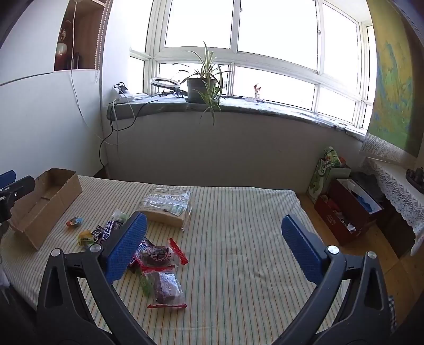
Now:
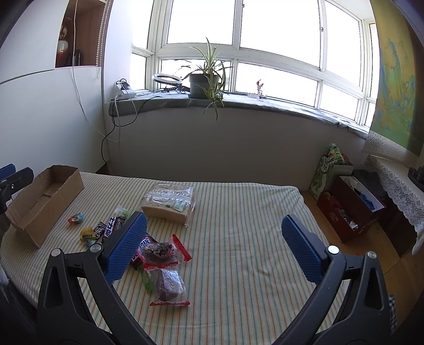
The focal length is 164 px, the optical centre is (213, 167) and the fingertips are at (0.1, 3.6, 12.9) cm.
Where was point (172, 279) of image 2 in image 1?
[170, 282]
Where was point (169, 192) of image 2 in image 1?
[166, 196]
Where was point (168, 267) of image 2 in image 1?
[165, 270]
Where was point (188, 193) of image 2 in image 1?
[185, 198]
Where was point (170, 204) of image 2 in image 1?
[167, 208]
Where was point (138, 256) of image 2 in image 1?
[135, 259]
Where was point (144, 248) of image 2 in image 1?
[141, 252]
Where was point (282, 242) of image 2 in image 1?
[278, 245]
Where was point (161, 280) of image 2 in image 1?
[158, 283]
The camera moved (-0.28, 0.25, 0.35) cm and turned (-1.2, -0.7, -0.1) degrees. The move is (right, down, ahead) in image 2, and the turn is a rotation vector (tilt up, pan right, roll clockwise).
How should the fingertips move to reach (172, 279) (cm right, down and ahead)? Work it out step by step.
Match in image 1: (170, 282)
Lens distortion: too large to triangulate
Depth ≈ 18.1 cm
Right of the camera ≈ -5.5 cm
Down from the camera ≈ 15.2 cm
Offset = (right, down, depth) - fingertips = (-5.5, 15.2, 18.1) - (0.1, 3.6, 12.9) = (-5.6, 11.6, 5.2) cm
Between the fingers? no
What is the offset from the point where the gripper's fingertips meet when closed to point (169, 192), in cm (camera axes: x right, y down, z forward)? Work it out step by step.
Match in image 1: (166, 196)
Lens distortion: small
Corrected for the turn = (166, 196) rotated by (1.2, 0.7, 0.1) degrees = (168, 192)
Shift in x = 168 - 169 = -1 px, too small to triangulate
Depth ≈ 34.2 cm
Right of the camera ≈ -9.4 cm
Down from the camera ≈ 5.2 cm
Offset = (right, down, depth) - fingertips = (-9.4, 5.2, 34.2) - (0.1, 3.6, 12.9) = (-9.5, 1.6, 21.3) cm
Between the fingers? no
